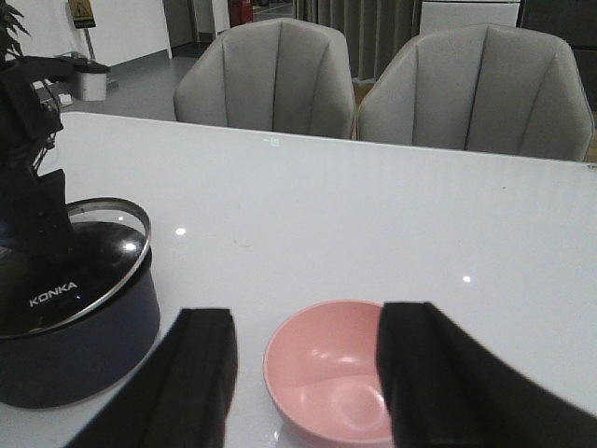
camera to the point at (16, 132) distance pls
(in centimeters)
33.5 centimeters
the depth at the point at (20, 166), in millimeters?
344 millimeters
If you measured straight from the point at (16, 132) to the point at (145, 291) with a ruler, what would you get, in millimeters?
161 millimeters
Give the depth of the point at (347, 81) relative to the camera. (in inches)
43.1 inches
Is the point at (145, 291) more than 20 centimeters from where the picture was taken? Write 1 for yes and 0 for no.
1
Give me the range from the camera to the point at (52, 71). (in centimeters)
34.7 centimeters
